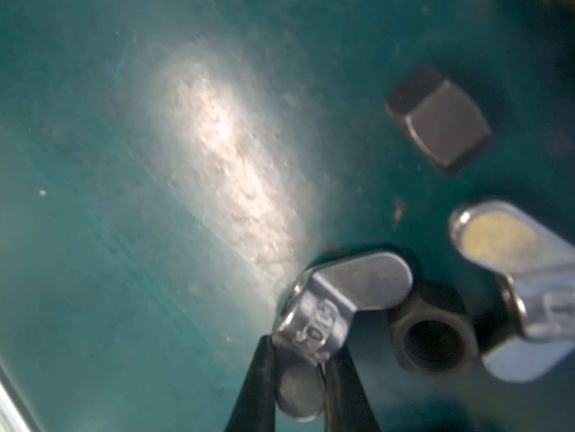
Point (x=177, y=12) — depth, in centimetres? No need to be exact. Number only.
8

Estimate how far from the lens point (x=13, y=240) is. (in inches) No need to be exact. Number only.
5

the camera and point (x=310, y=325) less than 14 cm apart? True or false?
True.

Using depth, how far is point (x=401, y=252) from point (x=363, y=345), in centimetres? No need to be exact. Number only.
3

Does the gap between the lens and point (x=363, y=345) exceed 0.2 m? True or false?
False.

